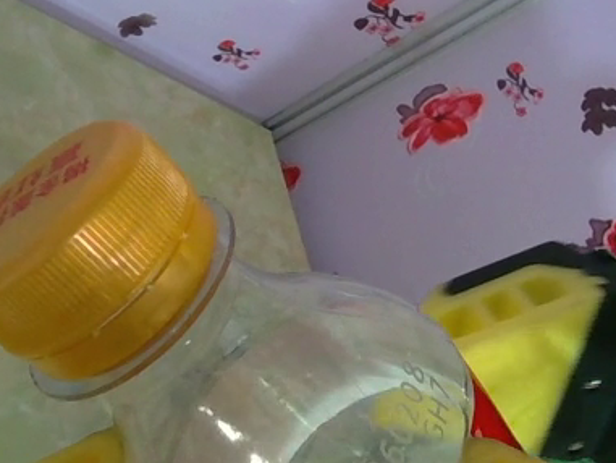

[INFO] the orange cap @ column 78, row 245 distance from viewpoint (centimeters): 6.5
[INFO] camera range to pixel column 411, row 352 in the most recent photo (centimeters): 8.7
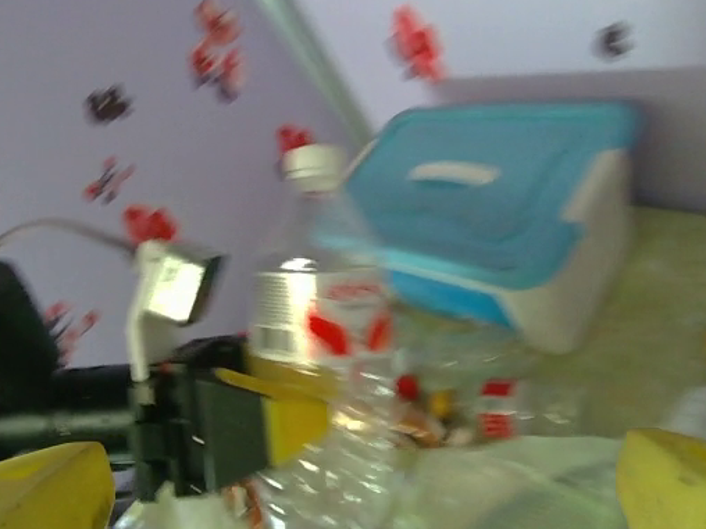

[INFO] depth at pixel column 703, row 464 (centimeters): 7.6
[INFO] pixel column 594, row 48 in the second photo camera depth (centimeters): 56.5
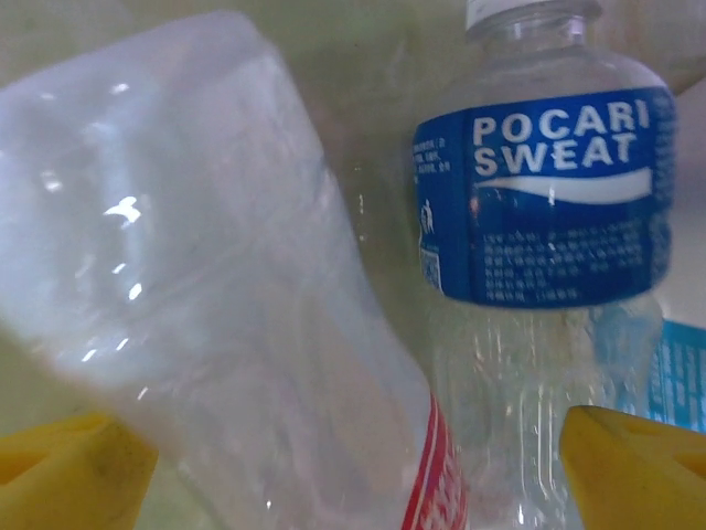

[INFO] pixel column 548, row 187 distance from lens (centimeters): 8.7
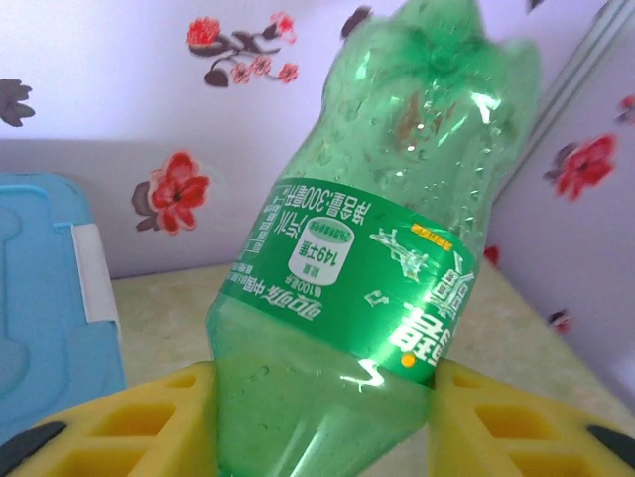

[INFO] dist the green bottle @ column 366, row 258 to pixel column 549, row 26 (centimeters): 64.5
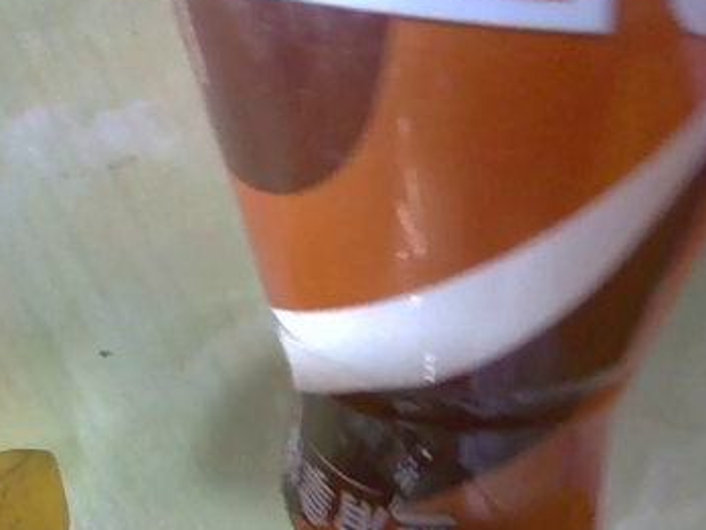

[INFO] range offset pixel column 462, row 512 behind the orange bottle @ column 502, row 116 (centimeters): 2.6
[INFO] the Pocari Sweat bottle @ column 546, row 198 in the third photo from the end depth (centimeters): 8.7
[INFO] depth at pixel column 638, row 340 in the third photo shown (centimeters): 15.5
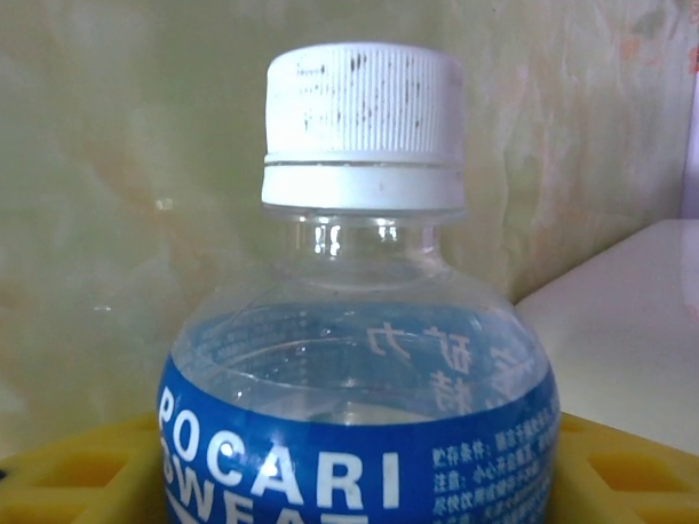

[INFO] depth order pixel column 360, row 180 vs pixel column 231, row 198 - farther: pixel column 231, row 198
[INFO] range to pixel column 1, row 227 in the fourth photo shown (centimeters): 27.8
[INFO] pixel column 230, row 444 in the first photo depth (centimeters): 7.6
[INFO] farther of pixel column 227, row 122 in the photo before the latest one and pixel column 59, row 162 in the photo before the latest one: pixel column 59, row 162 in the photo before the latest one
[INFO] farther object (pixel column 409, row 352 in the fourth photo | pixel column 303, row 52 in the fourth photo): pixel column 303, row 52 in the fourth photo
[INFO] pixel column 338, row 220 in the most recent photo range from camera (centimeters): 7.7
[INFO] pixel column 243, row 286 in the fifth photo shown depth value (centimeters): 10.2
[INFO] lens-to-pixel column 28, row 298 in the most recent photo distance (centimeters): 7.6
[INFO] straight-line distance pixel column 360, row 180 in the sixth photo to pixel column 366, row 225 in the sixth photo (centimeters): 0.8
